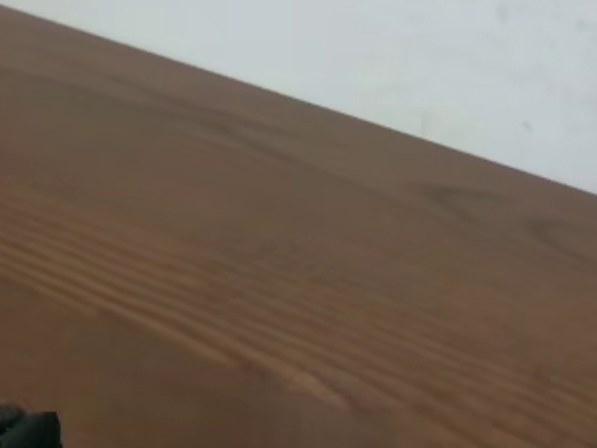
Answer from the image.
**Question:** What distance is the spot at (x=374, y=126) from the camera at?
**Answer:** 61.5 cm

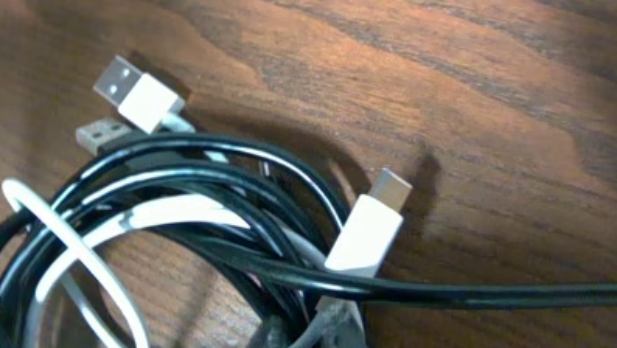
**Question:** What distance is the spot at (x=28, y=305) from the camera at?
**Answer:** 11.8 cm

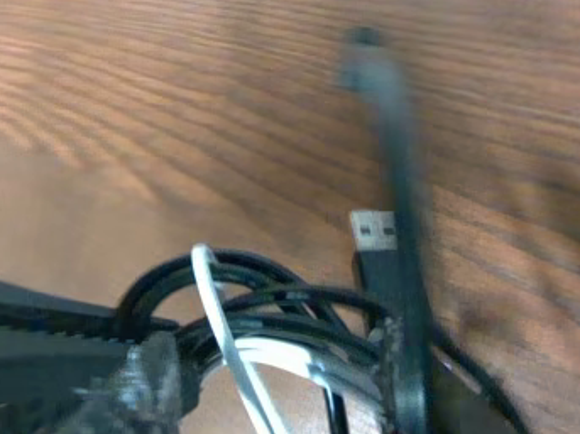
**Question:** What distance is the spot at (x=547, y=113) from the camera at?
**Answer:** 22.2 cm

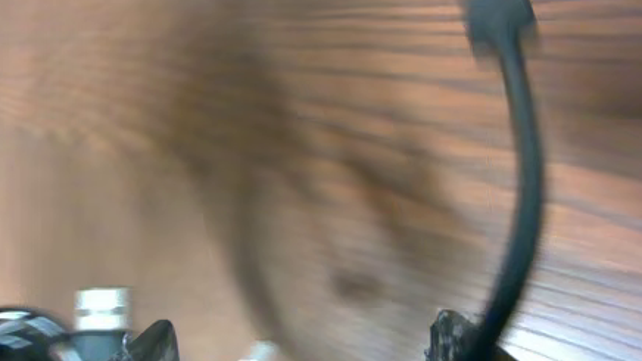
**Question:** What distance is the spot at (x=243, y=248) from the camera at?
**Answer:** 25.7 cm

